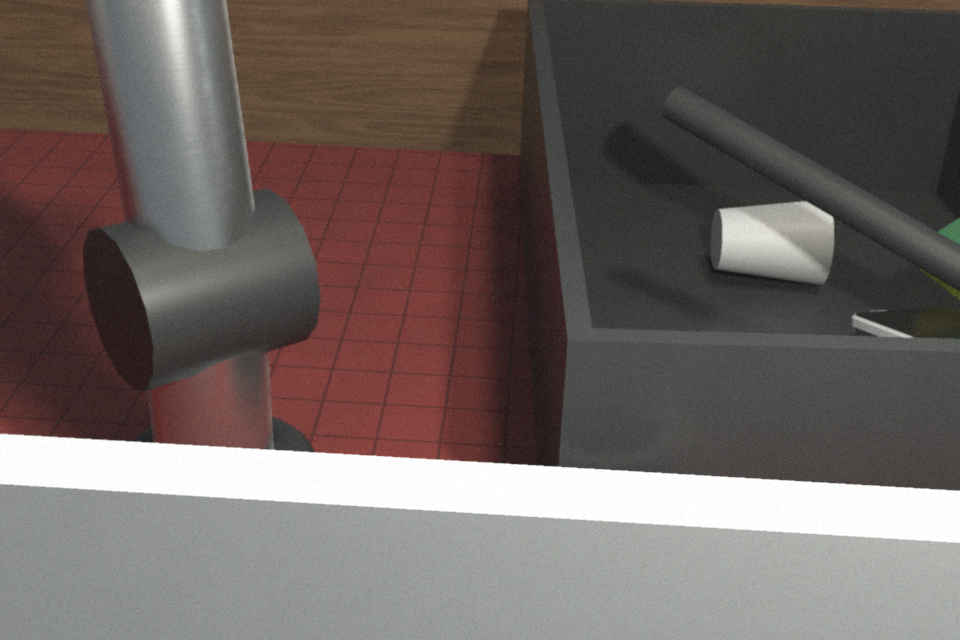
Q1. Depth estimate for the cup at (774, 241), please. [inches]
A1. 38.9

Q2. Is it pixel (719, 539) or pixel (108, 162) that's farther from the camera?
A2. pixel (108, 162)

Q3. Please report the distance between the lens and pixel (808, 291). [inches]
A3. 40.0

